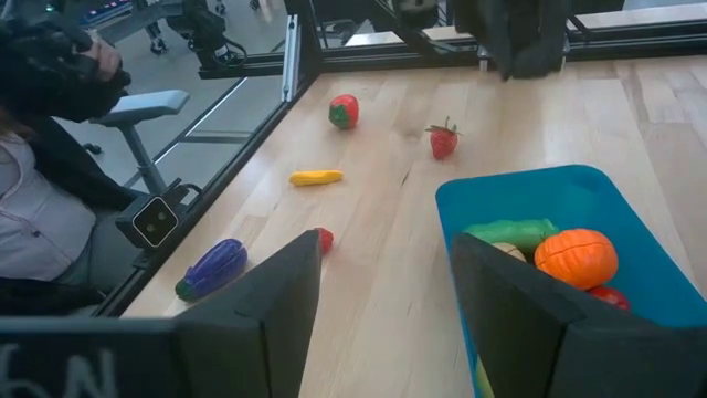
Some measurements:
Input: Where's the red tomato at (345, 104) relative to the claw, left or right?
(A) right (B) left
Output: (B)
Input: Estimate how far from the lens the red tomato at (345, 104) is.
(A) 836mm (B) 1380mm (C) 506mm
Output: (C)
